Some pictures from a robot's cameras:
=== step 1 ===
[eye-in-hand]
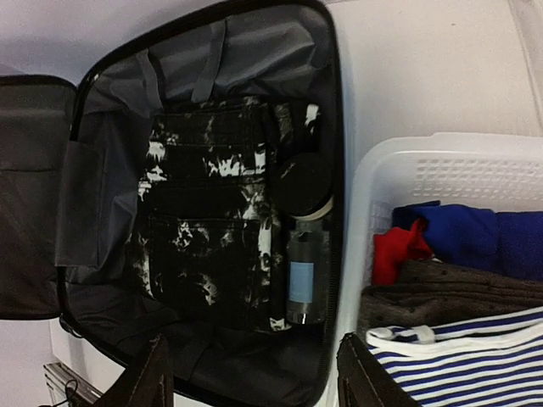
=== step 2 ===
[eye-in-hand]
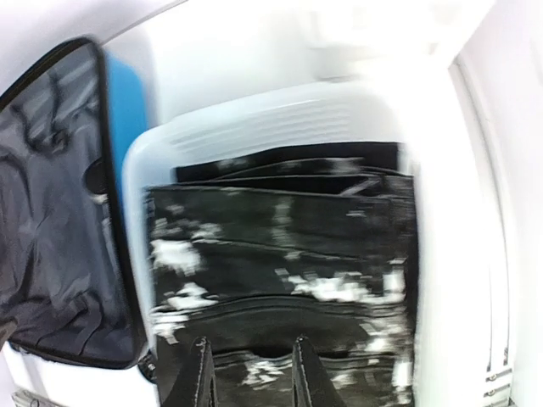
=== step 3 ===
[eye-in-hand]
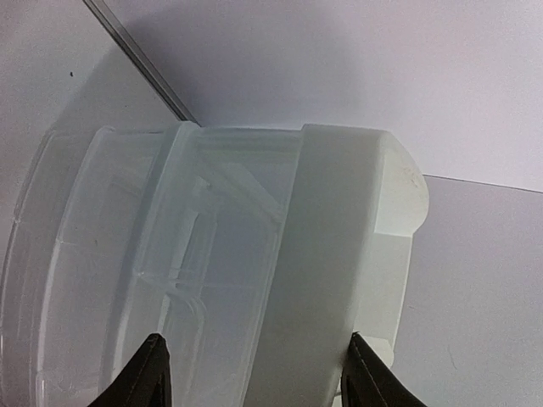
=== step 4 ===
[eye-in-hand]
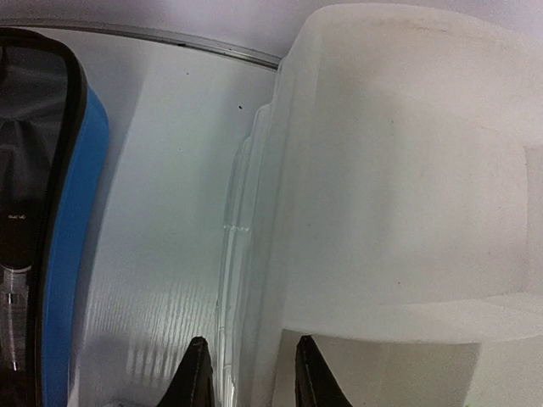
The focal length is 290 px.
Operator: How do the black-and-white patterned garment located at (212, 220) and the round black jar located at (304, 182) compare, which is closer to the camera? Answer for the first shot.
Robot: the round black jar
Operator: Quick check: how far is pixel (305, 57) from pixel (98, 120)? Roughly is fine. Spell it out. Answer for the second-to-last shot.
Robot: twenty centimetres
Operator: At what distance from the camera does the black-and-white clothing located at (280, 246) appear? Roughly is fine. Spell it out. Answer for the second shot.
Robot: nineteen centimetres
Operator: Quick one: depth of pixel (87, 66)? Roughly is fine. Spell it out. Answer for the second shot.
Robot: thirty-one centimetres
